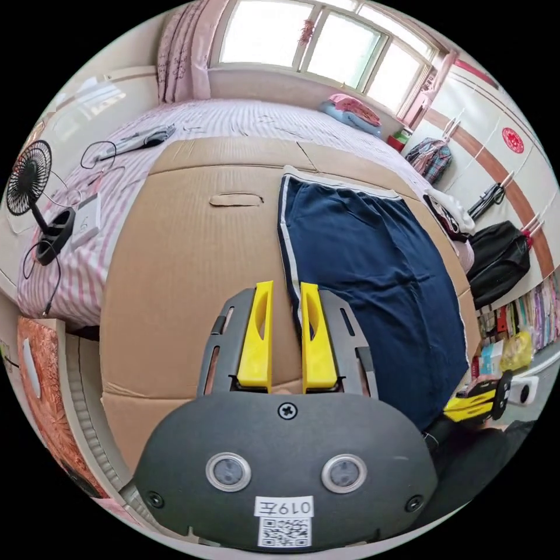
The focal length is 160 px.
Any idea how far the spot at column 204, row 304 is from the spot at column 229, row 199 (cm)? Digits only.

29

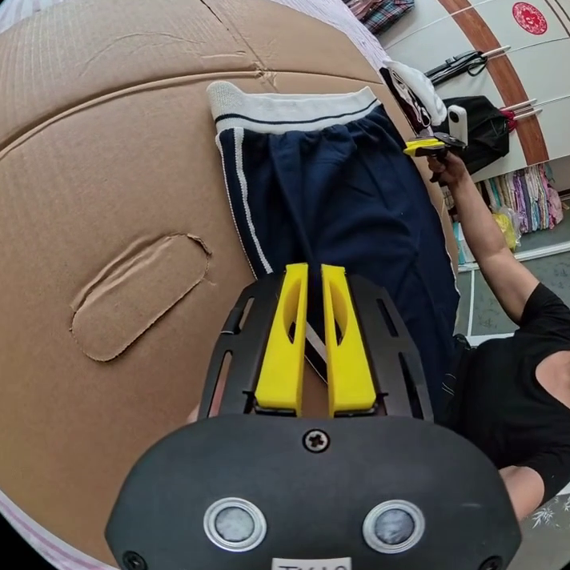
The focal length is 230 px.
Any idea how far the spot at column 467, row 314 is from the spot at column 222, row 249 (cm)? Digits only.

240

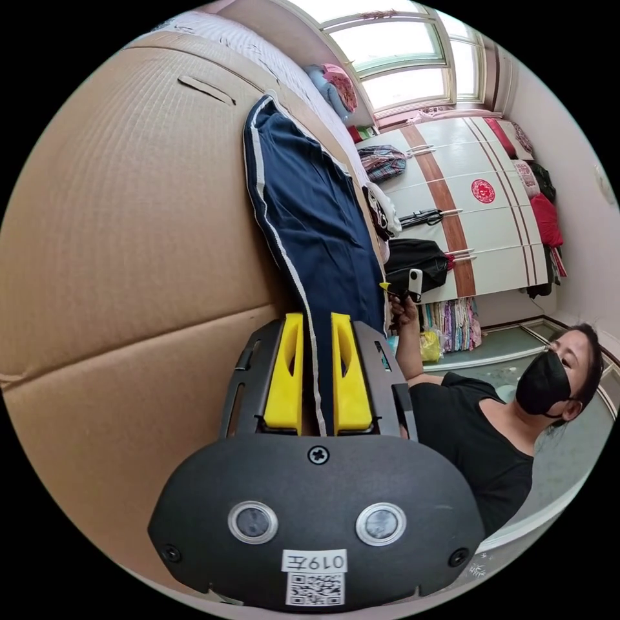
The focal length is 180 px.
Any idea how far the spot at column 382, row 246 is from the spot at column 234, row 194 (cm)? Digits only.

150

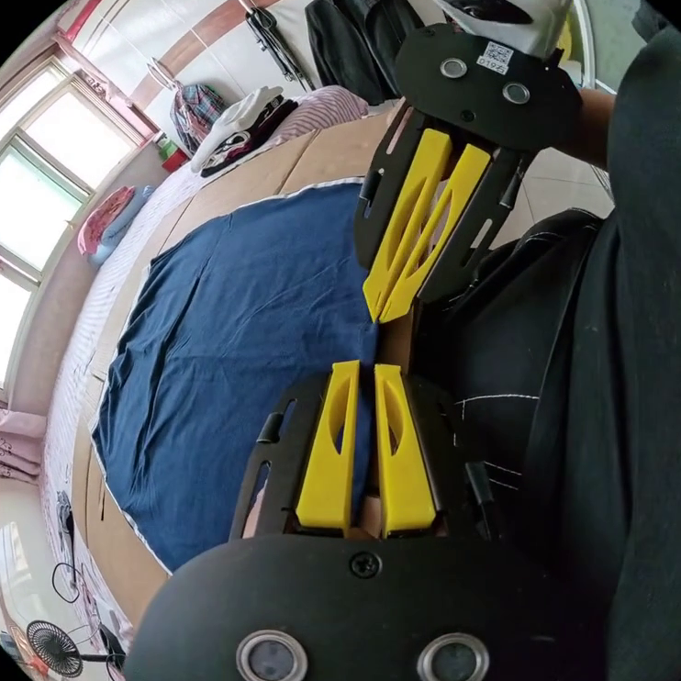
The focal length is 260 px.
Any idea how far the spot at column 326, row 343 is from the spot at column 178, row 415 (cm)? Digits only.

30

